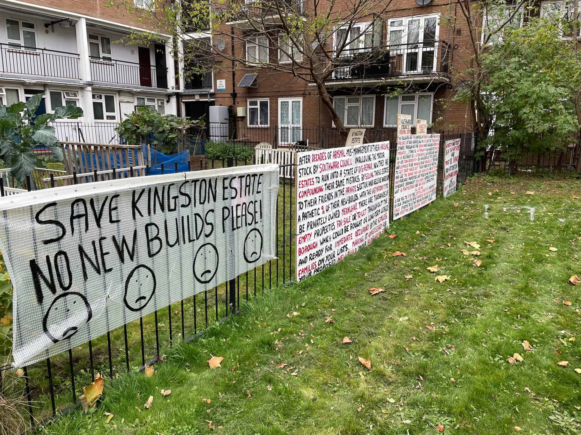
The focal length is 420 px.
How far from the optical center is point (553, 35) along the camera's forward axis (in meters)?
11.0

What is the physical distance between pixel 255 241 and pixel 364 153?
2752mm

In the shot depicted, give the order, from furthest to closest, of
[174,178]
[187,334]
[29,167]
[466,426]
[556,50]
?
[556,50] > [29,167] > [187,334] > [174,178] > [466,426]

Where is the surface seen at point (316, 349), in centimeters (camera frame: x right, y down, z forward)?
(24, 119, 378)

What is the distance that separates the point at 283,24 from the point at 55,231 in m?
8.30

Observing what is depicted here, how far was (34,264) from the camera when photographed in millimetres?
2484

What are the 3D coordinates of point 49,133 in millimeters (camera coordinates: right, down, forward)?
(-2981, -1041, 5176)

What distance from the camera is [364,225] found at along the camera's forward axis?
6.73m

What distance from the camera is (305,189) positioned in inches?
199

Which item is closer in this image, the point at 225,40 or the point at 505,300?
the point at 505,300

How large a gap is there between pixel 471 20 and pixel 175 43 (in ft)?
29.9

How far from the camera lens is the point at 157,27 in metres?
13.1

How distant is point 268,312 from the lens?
4434 millimetres

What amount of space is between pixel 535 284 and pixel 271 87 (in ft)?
66.5

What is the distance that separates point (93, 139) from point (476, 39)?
66.4 feet

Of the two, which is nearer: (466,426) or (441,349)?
(466,426)

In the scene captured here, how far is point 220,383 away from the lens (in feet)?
10.7

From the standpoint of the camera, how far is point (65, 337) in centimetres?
268

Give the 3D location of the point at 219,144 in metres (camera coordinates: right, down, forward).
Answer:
(-3.68, -3.81, 21.80)

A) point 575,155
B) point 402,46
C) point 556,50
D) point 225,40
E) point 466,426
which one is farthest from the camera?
point 225,40

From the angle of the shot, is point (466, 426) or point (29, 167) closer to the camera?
point (466, 426)

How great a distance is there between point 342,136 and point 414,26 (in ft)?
19.7

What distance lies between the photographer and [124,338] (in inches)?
160
